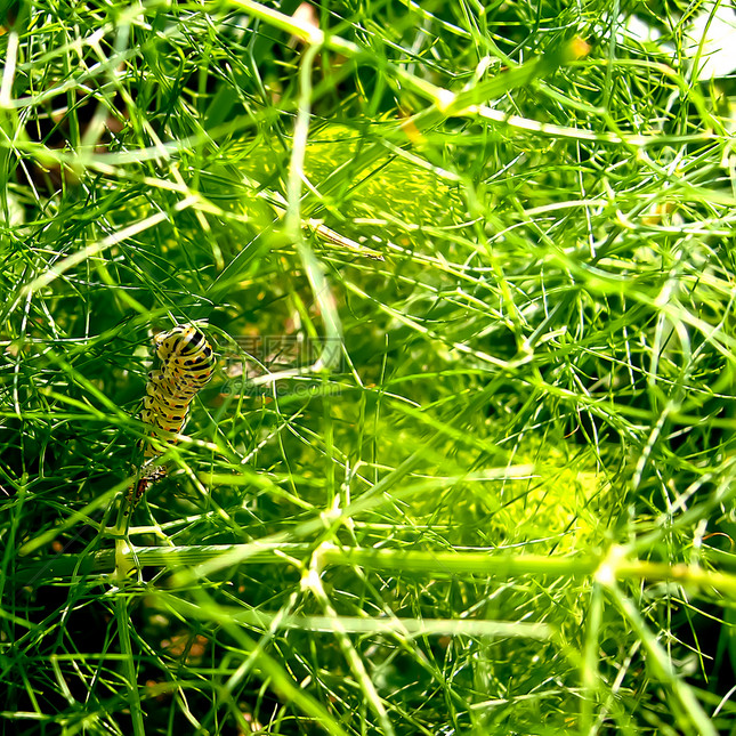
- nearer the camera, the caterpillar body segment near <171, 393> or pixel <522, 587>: the caterpillar body segment near <171, 393>
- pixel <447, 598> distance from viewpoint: 27 cm
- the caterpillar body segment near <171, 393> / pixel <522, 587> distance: 9 cm
